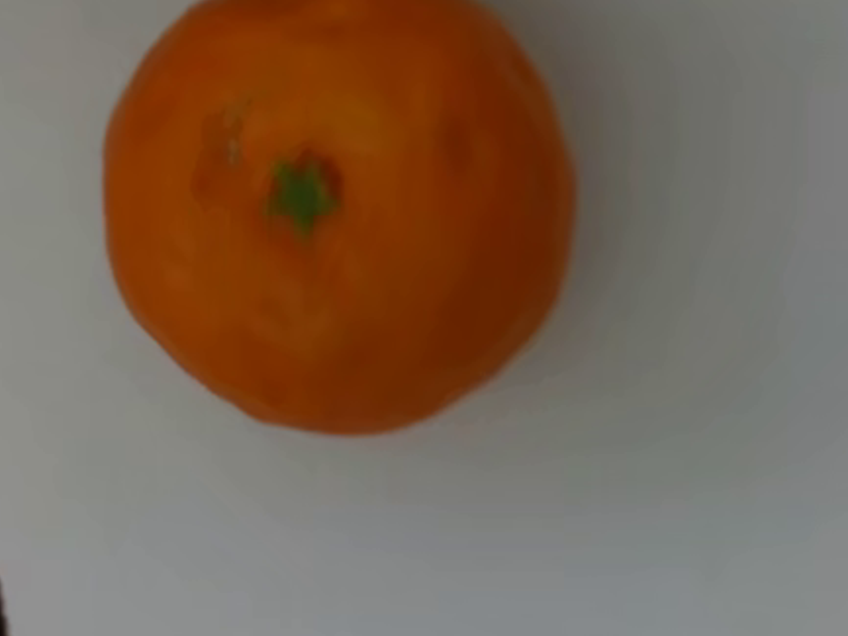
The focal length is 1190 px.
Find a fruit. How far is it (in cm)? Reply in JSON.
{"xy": [341, 177], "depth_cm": 17.4}
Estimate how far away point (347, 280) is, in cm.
17.4
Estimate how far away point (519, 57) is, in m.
0.196
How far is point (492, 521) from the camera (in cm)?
23.0
